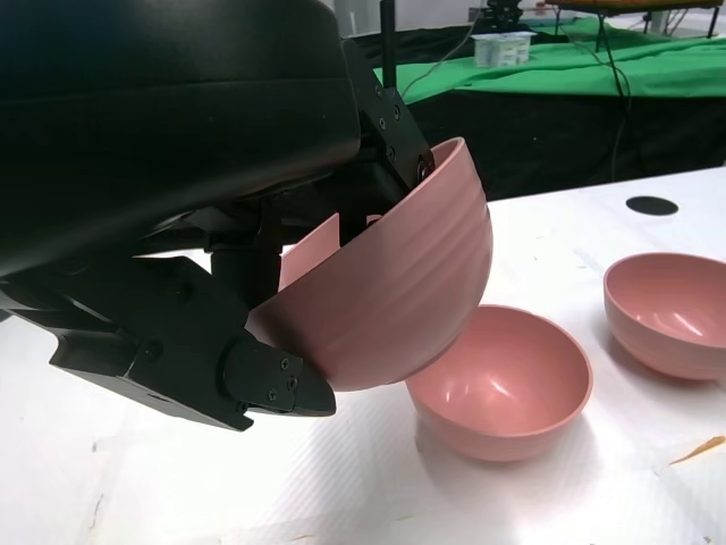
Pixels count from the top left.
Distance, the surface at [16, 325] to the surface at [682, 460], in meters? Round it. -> 0.57 meters.
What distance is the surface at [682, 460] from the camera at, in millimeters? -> 284 millimeters.
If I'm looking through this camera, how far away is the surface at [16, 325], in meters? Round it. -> 0.44 meters.
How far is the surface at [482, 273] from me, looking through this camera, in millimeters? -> 148 millimeters.
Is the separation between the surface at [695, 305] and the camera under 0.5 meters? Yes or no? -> Yes.
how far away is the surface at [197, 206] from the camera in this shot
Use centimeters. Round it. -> 7 centimeters.
